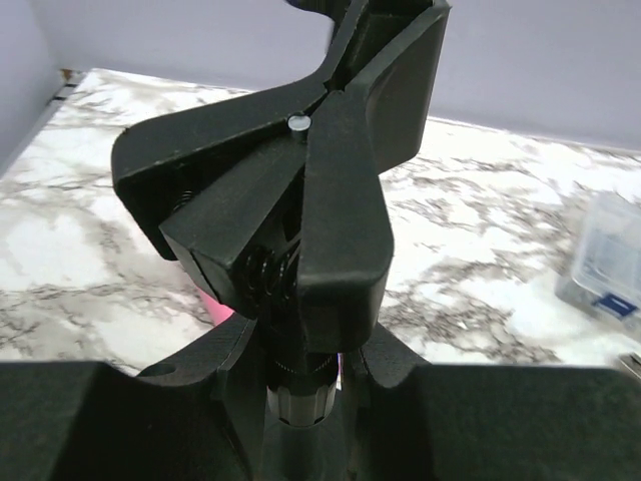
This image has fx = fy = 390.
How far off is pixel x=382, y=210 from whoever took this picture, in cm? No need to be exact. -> about 6 cm
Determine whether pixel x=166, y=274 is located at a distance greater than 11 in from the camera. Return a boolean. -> true
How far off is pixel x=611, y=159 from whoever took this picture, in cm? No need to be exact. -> about 54 cm
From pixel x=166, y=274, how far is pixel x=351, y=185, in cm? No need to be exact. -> about 32 cm
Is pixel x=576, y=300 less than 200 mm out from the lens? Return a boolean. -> false
